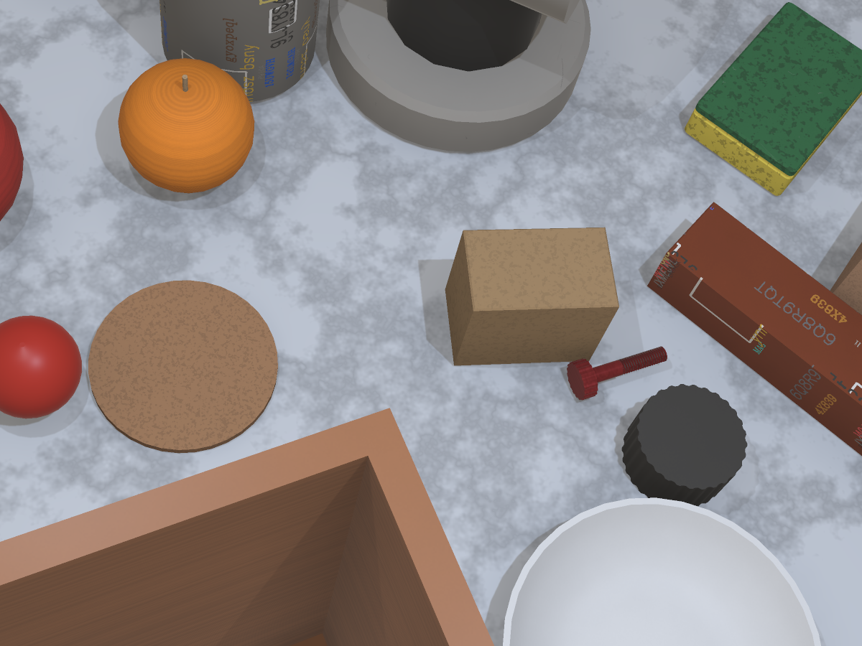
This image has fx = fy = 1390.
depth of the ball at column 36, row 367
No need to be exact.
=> 24 inches
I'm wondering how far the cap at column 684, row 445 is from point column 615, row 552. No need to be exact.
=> 2 inches
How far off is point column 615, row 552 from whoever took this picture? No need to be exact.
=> 25 inches
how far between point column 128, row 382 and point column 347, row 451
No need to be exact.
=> 10 inches
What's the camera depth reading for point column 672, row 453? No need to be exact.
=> 25 inches
